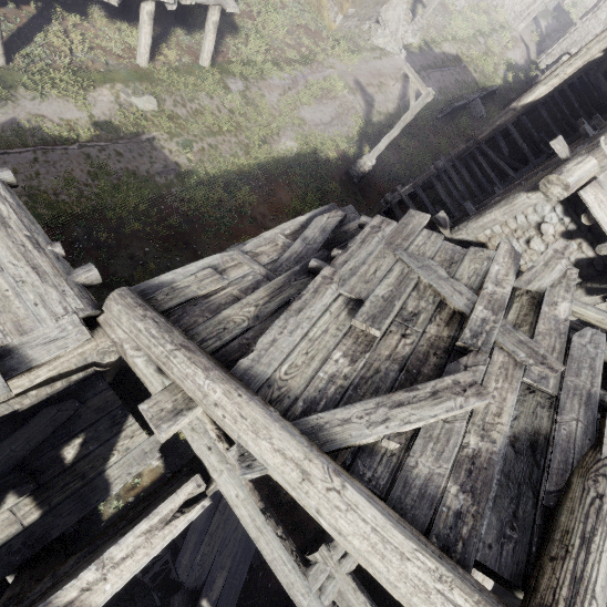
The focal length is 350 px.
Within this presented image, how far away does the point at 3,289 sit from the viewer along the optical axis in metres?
4.21

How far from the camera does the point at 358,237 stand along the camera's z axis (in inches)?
219

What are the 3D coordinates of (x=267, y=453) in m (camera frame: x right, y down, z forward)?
(-0.32, 1.34, 3.12)

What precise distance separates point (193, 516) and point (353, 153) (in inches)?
658

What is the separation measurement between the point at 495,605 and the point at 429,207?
499 inches

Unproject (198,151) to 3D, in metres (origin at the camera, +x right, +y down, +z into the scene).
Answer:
(-3.71, -5.40, 13.00)

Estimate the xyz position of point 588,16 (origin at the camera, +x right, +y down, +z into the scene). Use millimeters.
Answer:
(24140, -24250, 29854)

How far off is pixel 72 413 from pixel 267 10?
19.8 metres

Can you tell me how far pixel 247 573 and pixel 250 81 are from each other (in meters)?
17.5

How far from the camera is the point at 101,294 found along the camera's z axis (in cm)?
969

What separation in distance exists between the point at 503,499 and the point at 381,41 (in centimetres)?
2640

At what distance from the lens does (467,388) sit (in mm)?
3593

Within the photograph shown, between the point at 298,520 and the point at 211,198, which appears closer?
the point at 298,520

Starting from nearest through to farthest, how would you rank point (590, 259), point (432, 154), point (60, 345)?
point (60, 345) < point (590, 259) < point (432, 154)

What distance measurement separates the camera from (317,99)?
1751cm

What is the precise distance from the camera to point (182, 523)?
13.3 feet

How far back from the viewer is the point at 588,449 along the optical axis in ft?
11.0

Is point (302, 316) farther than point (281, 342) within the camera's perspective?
Yes

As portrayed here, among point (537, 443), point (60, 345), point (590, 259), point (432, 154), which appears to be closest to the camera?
point (537, 443)

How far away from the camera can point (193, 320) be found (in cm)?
468

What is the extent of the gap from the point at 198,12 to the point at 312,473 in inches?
754

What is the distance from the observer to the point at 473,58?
90.5 ft

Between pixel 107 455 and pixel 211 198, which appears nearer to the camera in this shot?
pixel 107 455
